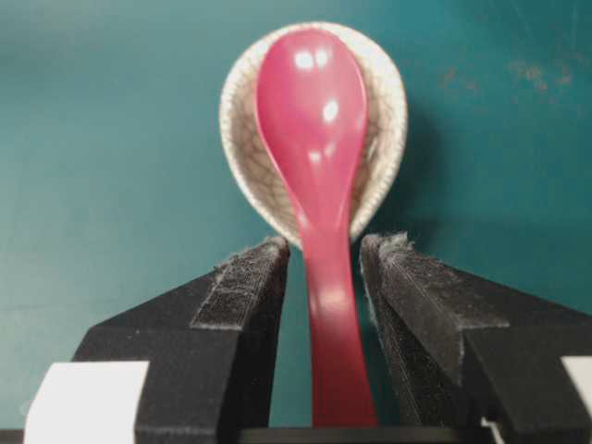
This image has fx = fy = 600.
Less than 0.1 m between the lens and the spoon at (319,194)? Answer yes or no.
no
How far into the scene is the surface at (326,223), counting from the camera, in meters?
0.178 m
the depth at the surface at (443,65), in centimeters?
23.2 cm
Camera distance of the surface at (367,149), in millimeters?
195 mm
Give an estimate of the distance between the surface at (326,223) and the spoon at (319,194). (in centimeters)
1.1 cm
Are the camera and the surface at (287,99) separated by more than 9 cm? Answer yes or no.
yes
